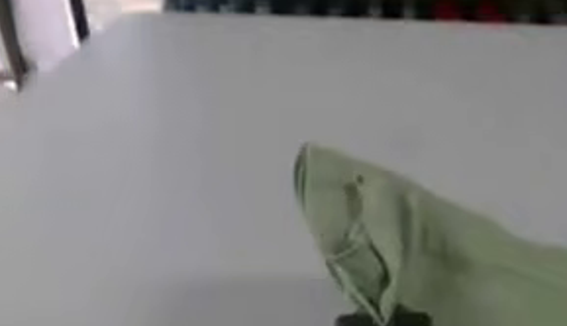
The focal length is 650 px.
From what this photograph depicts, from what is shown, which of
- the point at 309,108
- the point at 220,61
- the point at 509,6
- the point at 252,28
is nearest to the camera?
the point at 309,108

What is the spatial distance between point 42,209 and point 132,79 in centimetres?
17.8

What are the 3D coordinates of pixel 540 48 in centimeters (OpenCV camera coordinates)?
(22.6, -10.1, 55.0)

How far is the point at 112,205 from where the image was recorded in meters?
0.389

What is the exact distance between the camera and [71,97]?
516 millimetres

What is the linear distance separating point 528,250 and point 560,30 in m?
0.337

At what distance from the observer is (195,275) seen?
1.089ft

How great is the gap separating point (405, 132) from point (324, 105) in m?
0.070

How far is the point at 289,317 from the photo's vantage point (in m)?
0.303

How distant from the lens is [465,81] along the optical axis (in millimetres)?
503

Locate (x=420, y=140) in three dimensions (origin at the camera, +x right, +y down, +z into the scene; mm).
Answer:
(93, -15, 431)

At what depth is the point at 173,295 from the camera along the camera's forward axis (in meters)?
0.321

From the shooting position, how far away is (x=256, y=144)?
44.0 cm

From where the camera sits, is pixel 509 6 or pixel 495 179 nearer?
pixel 495 179

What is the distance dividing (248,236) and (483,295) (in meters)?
0.132

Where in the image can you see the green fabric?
[361, 226]

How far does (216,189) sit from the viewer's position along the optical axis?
397mm

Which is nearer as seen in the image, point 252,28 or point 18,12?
point 252,28
